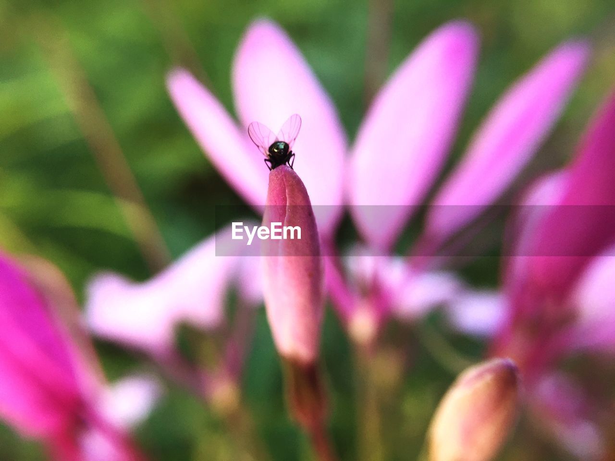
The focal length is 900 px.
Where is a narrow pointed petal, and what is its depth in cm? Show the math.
Position in the image: (410, 132)
Edge pixels: (363, 235), (459, 21)
Size in the image = √((459 - 363)² + (235 - 21)²) = 235 px
Real size ≈ 2.0 cm
Depth = focal length × real size / size in the image = 900 × 2.0 / 235 = 7.7 cm
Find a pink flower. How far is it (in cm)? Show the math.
Position in the image: (379, 143)
Edge pixels: (201, 146), (539, 143)
Size in the image = √((539 - 201)² + (146 - 143)²) = 338 px
Real size ≈ 3.0 cm
Depth = focal length × real size / size in the image = 900 × 3.0 / 338 = 8.0 cm
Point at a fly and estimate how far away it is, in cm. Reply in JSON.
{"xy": [276, 142], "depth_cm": 6.8}
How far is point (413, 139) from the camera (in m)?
0.077
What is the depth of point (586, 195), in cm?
7.0
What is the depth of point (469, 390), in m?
0.067
